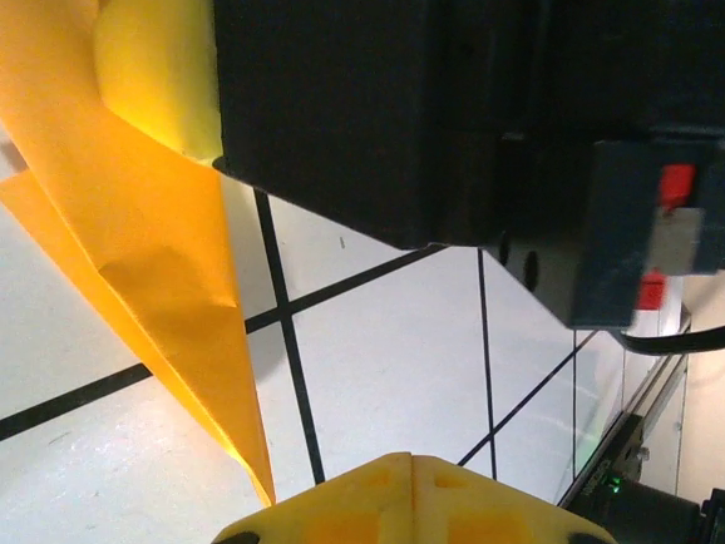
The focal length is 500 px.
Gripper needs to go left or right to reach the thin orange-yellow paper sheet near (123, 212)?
left
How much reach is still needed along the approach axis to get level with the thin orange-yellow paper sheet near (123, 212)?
about 30 millimeters
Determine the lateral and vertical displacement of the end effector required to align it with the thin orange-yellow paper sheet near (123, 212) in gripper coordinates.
left 59 millimeters / up 43 millimeters
